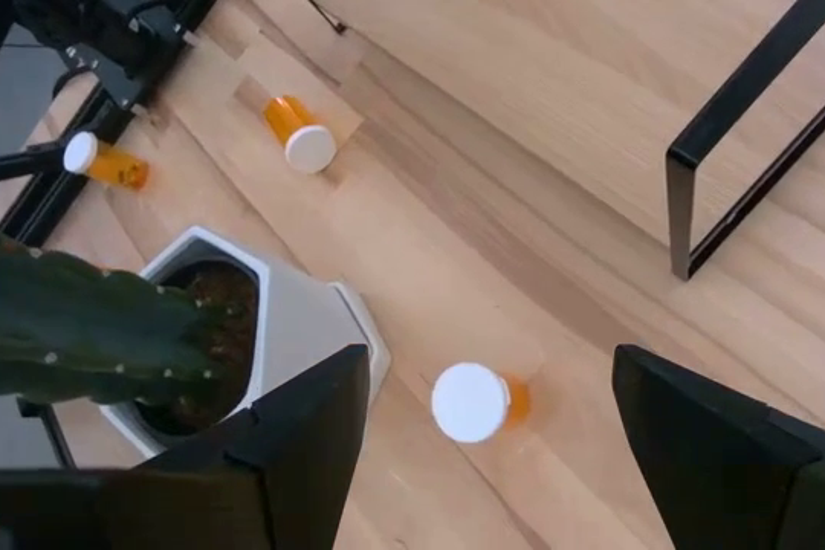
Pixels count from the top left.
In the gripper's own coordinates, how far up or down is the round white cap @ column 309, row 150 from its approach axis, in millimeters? 7 up
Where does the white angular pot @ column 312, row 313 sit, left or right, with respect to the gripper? left
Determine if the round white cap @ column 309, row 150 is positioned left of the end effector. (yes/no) yes
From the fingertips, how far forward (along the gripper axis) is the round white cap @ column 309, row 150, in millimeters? 360
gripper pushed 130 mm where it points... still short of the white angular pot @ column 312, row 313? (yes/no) yes
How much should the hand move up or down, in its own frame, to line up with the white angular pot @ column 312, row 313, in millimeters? 75 down
